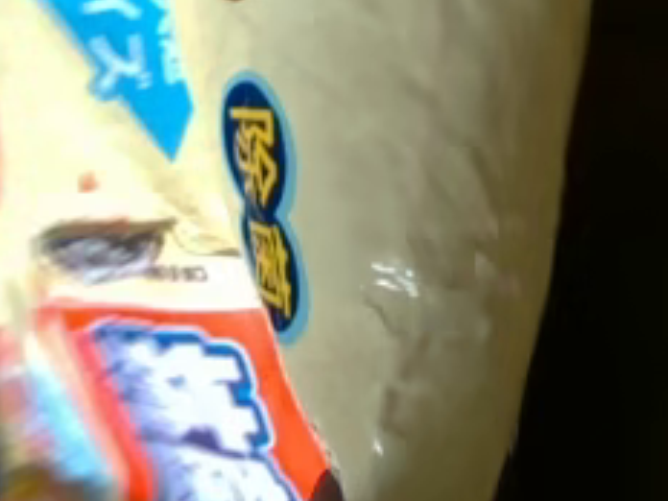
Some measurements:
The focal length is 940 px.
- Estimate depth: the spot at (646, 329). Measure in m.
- Approximately 0.10 m
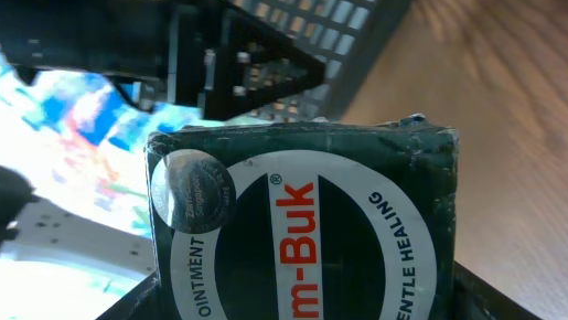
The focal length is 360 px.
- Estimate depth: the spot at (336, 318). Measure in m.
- Approximately 0.07 m
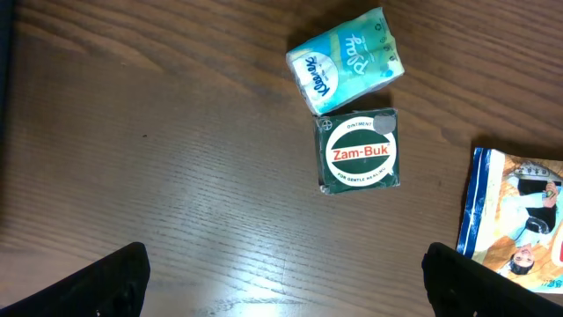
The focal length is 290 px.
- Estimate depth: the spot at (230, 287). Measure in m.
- Approximately 0.27 m
